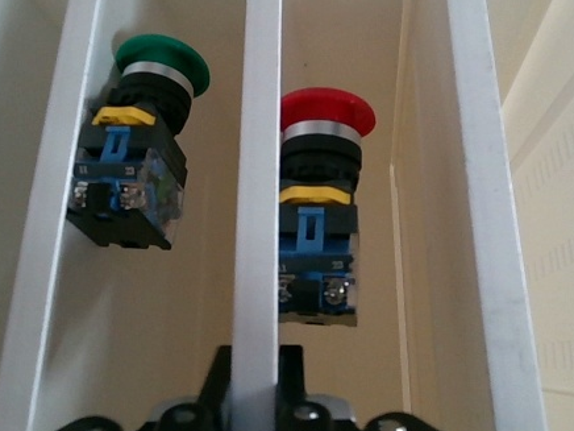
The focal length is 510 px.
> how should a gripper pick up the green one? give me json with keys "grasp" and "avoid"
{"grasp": "close gently on the sides of the dark body", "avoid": "pressing the cap or pulling on the screw terminals"}
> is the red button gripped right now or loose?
loose, not gripped
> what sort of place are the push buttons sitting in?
pale compartments with white dividers
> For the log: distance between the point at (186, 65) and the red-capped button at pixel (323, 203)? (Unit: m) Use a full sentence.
The real-world distance between the point at (186, 65) and the red-capped button at pixel (323, 203) is approximately 0.083 m.
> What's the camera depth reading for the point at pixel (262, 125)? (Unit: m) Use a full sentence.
The point at pixel (262, 125) sits 0.153 m from the camera.
